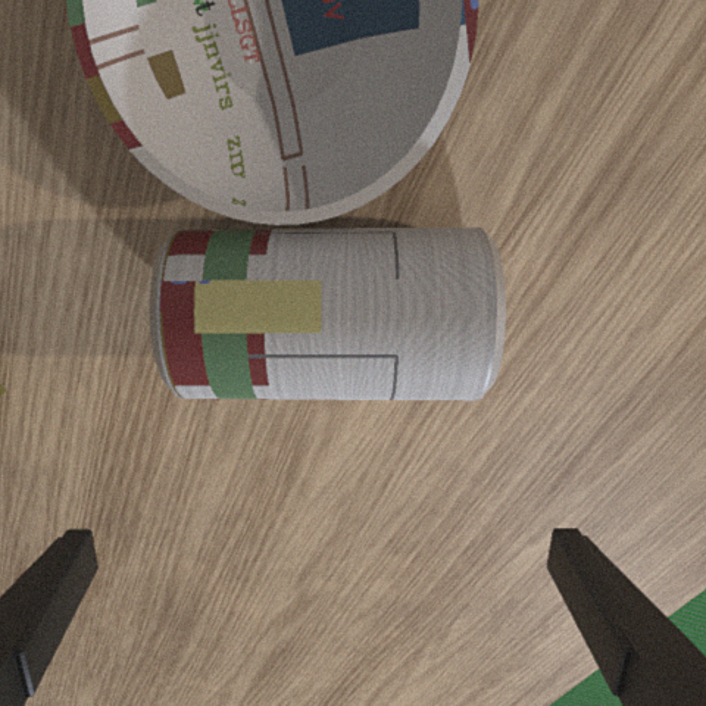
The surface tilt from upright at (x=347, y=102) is 55 degrees.
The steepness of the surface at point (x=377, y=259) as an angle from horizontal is 66 degrees.
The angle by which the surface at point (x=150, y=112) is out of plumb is 34 degrees.
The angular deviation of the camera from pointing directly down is 35 degrees.
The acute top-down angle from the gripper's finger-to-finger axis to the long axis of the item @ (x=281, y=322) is 1 degree.
